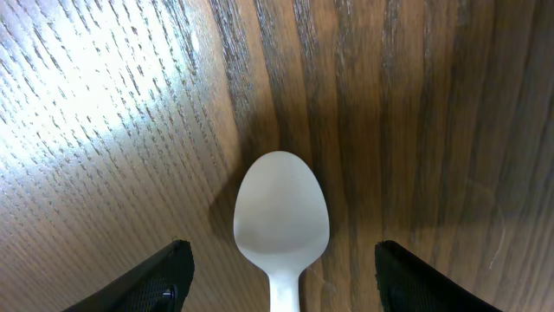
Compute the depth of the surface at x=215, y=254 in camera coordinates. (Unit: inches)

4.6

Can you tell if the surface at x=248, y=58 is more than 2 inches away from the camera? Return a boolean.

True

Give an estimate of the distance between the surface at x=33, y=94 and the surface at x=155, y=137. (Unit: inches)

1.5

